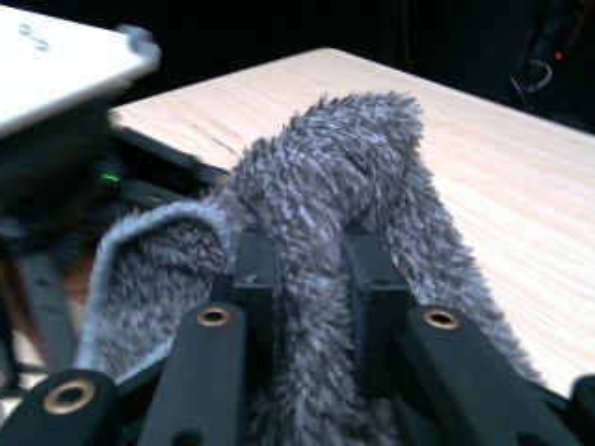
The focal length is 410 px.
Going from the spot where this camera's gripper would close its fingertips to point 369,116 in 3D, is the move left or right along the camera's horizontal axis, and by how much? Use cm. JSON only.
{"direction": "right", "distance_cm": 1.8}

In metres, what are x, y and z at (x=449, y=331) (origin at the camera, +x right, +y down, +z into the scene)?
(0.024, 0.018, 0.068)

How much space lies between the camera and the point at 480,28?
57.11 inches

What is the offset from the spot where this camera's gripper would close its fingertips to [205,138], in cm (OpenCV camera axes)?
(-10.6, -10.4, 34.8)

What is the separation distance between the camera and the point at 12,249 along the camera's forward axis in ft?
0.431

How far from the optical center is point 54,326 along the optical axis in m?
0.121

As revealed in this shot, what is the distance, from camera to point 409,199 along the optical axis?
0.110 metres

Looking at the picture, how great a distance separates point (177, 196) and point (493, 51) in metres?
1.639

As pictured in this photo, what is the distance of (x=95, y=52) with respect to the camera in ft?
0.392

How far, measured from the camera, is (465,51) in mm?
1500

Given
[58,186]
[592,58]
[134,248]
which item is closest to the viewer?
[134,248]

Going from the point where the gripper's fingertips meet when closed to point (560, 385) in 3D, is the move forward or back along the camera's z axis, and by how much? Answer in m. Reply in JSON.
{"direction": "forward", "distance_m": 0.135}

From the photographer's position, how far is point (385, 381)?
7.9 cm

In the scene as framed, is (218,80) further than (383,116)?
Yes

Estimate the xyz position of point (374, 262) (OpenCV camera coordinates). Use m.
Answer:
(0.015, 0.008, 0.082)

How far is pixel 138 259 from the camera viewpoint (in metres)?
0.094

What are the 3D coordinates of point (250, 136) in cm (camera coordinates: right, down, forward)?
(-5.6, -10.0, 46.7)

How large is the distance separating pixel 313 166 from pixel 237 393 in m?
0.052

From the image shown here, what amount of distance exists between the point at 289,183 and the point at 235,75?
579 mm

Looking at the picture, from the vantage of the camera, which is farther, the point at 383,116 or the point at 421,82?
the point at 421,82

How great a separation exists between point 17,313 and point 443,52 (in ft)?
5.405

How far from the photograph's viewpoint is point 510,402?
0.053 meters

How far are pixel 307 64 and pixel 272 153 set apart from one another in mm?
616

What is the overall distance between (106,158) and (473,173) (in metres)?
0.365

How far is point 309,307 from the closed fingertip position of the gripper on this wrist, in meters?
0.033

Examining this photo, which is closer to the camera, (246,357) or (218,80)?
(246,357)

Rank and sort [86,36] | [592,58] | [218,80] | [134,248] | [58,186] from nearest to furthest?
[134,248]
[86,36]
[58,186]
[218,80]
[592,58]
